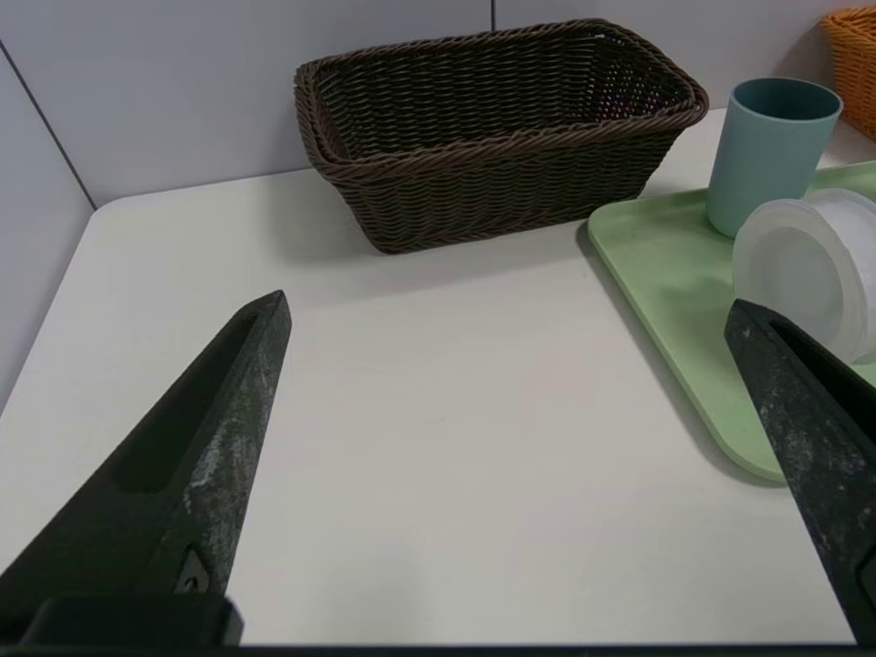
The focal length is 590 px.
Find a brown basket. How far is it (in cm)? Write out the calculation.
Pixel: (500, 162)
Opposite edges: (311, 163), (705, 95)
Apparent span = sqrt((705 - 311)^2 + (163 - 95)^2) = 400 px
True span ≈ 28.8 cm
Depth = focal length * true span / apparent span = 590 * 28.8 / 400 = 42.5 cm
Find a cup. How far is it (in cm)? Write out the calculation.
Pixel: (772, 165)
Opposite edges: (721, 138), (812, 177)
Apparent span = sqrt((812 - 721)^2 + (177 - 138)^2) = 99 px
True span ≈ 6.8 cm
Depth = focal length * true span / apparent span = 590 * 6.8 / 99 = 40.5 cm
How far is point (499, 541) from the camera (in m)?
0.298
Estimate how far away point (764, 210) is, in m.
0.343
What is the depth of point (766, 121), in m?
0.383
